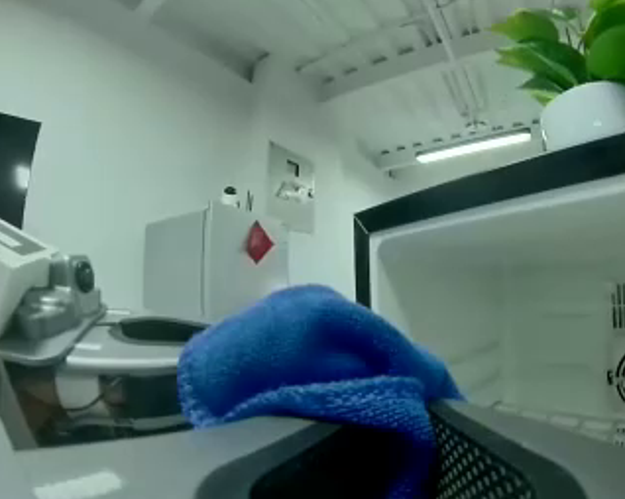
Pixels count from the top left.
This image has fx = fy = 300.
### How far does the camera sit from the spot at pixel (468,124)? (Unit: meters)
2.316 m

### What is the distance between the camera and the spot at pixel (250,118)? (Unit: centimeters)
217.1 cm

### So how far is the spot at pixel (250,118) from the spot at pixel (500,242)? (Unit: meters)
2.288 m

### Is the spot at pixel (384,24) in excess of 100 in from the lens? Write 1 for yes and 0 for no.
0

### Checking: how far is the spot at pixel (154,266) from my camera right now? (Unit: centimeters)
149.2 cm

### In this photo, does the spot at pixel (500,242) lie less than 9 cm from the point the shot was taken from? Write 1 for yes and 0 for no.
0

